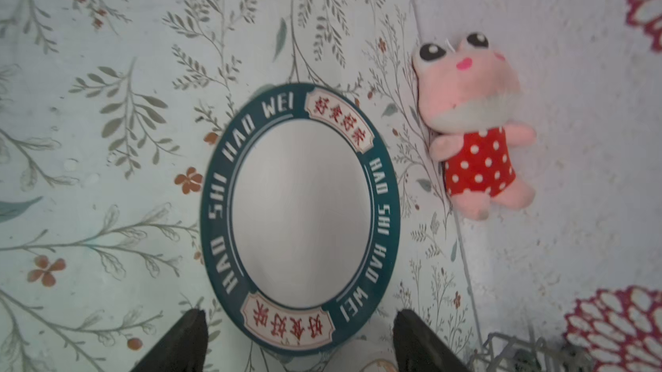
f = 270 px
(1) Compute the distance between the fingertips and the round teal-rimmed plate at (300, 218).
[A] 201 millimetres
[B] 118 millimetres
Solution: [B] 118 millimetres
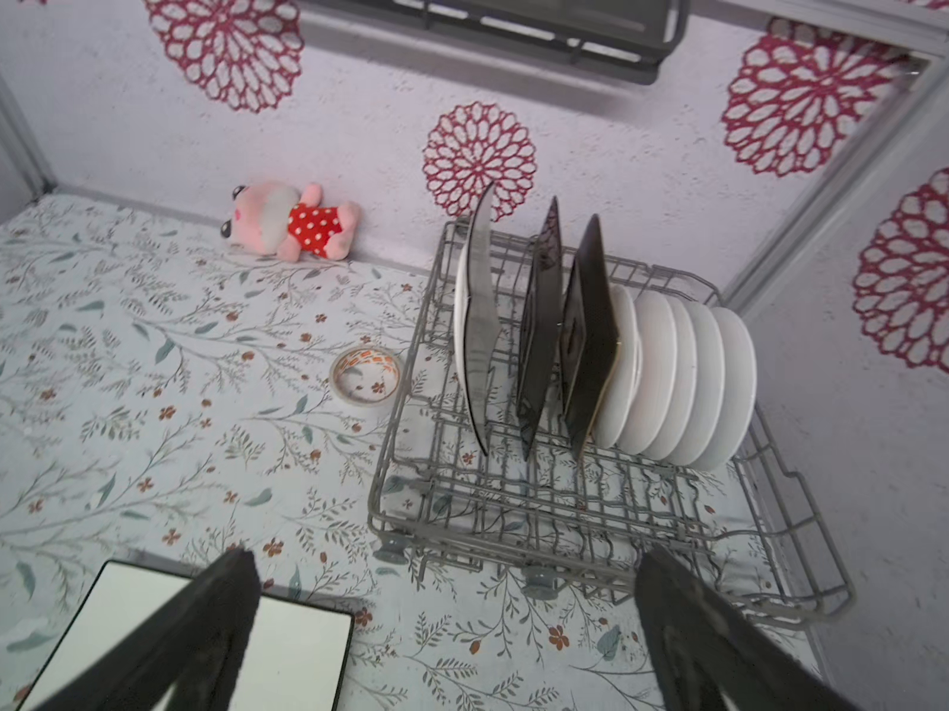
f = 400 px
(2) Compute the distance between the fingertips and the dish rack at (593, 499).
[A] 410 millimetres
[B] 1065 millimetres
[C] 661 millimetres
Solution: [A] 410 millimetres
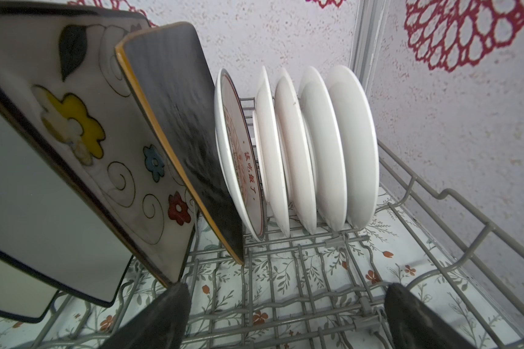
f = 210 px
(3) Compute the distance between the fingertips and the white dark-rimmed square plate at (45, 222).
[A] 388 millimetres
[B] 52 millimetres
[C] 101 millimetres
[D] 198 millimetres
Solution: [D] 198 millimetres
